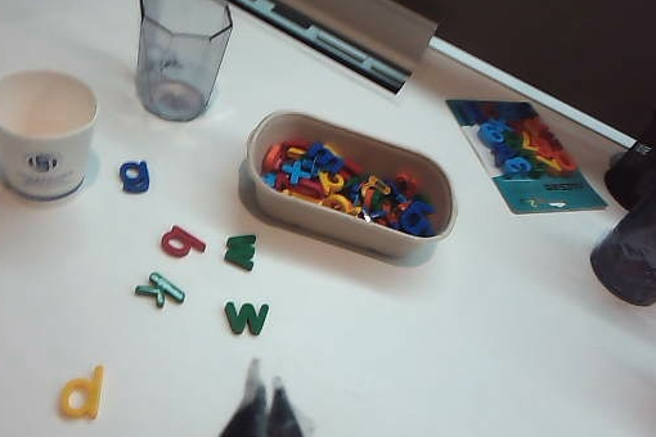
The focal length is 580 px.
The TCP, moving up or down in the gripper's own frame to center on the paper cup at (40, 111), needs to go 4.6 in down.
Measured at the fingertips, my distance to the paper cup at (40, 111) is 16.5 in.
